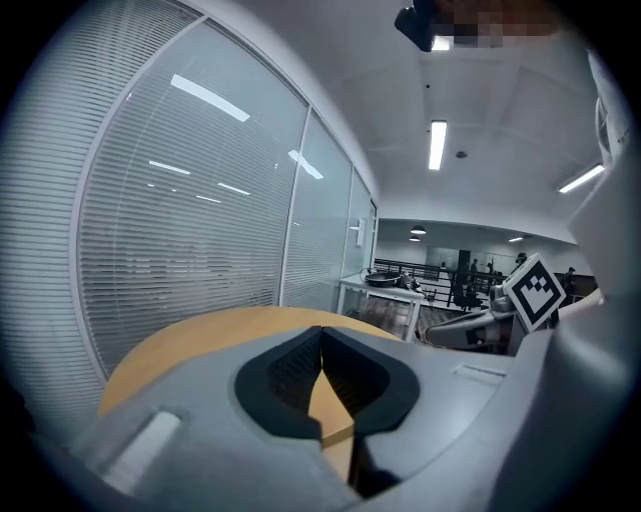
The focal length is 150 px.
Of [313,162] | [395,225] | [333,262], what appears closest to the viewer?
[313,162]

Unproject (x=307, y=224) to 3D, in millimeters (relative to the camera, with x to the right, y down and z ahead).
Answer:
(-113, -249, 1264)

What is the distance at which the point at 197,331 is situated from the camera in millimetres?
451

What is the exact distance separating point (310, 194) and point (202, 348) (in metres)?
1.245

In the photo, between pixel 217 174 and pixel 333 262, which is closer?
pixel 217 174

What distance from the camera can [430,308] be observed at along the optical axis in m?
3.168

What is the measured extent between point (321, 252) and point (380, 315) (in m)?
2.080

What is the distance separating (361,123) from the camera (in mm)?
2204

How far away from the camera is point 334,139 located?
1.480 metres

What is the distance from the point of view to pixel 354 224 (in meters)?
2.289

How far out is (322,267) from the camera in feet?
5.129

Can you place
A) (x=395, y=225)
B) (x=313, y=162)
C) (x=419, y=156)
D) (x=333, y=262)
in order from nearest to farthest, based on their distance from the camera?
(x=313, y=162), (x=333, y=262), (x=419, y=156), (x=395, y=225)

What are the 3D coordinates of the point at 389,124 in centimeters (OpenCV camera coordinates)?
(129.4, -247.8, 221.6)

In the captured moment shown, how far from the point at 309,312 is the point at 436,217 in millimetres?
4109

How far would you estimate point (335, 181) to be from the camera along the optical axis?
1602 mm

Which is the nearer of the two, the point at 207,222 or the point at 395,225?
the point at 207,222

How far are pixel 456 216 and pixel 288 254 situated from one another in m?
4.270

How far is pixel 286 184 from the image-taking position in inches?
39.19

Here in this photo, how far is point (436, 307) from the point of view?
3.201m

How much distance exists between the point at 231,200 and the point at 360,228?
219.0cm

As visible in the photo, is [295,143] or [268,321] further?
[295,143]

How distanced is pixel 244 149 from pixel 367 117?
109.37 inches

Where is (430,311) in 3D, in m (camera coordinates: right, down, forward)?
(2.540, 1.356, 2.957)
